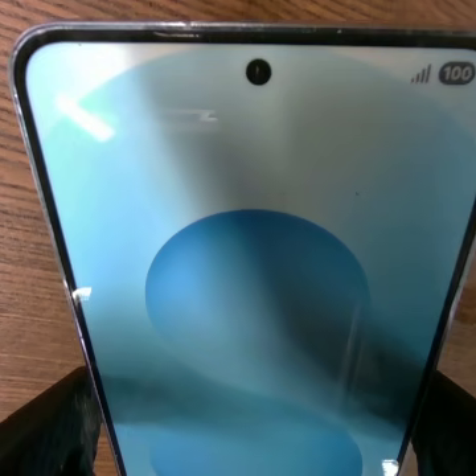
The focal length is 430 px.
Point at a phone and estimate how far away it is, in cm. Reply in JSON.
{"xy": [266, 158], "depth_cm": 6.9}
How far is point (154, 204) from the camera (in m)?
0.071
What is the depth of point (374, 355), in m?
0.084
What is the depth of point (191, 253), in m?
0.076
